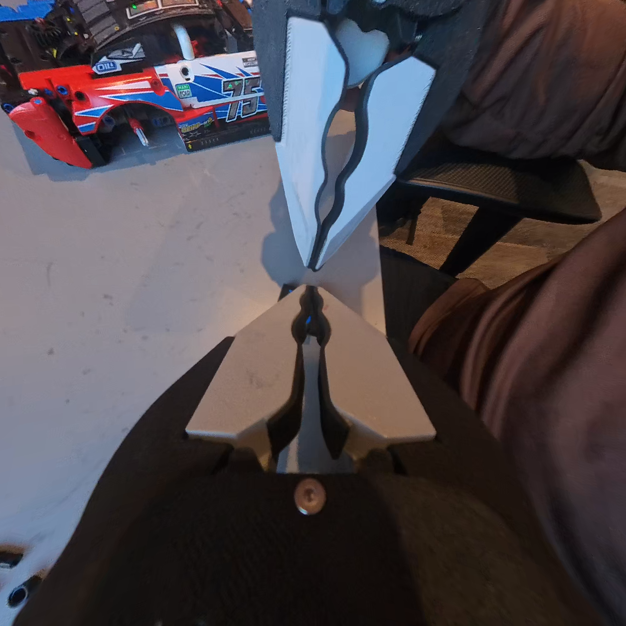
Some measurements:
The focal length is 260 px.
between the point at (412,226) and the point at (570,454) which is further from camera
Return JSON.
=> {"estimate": "point at (412,226)"}
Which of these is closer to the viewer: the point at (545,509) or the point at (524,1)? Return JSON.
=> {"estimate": "point at (545,509)"}
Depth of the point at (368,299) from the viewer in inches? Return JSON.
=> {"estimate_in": 8.0}
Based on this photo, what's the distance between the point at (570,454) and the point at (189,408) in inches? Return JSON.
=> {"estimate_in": 8.1}
